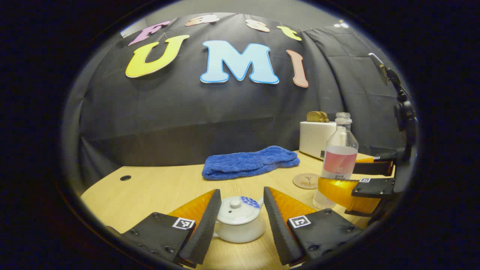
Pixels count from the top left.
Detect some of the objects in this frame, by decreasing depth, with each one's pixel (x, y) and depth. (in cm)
white toaster: [314, 136]; 44.8 cm
blue letter M: [219, 51]; 43.9 cm
blue towel: [235, 165]; 39.6 cm
round wooden coaster: [309, 181]; 27.9 cm
white ceramic teapot: [239, 221]; 10.5 cm

